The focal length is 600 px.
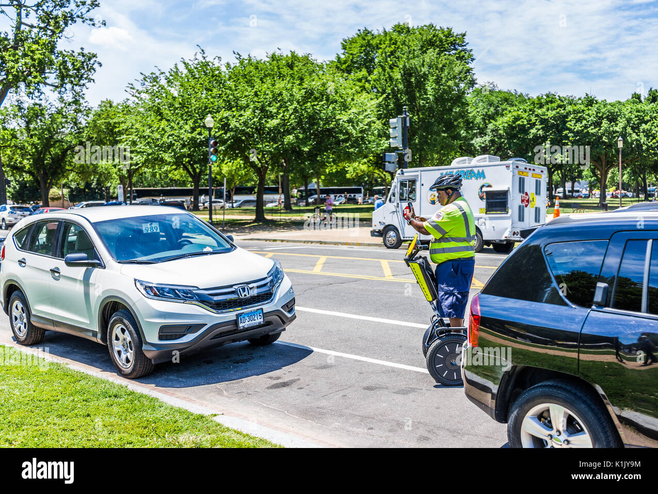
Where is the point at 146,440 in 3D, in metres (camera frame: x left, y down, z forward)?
(1.32, 1.39, 4.33)

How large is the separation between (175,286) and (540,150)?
160 ft

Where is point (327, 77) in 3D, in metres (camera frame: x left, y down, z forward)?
(0.10, -10.54, 37.41)

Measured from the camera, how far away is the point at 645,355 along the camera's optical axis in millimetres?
3041

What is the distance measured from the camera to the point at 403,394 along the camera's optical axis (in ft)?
18.2

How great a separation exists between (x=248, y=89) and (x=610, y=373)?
33034mm

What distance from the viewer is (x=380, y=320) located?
870 cm

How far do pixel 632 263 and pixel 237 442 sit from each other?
111 inches

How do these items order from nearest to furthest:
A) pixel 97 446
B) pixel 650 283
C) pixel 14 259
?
pixel 650 283 → pixel 97 446 → pixel 14 259

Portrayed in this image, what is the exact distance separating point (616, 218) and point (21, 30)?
37.9 meters

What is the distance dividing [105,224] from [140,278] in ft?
4.18

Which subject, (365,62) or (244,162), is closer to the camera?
(244,162)

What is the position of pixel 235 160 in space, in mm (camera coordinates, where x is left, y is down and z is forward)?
(5711, -5285, 36678)

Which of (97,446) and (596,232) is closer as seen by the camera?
(596,232)

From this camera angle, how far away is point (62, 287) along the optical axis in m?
6.97

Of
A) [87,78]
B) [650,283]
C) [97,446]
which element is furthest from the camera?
[87,78]

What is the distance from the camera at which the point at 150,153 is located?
3526 centimetres

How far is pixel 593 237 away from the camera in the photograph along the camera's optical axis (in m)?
3.47

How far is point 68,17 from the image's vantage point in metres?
34.7

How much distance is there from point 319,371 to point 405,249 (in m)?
14.5

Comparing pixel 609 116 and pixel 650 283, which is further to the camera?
pixel 609 116

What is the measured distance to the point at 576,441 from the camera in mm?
3292

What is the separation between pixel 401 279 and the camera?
12877 millimetres
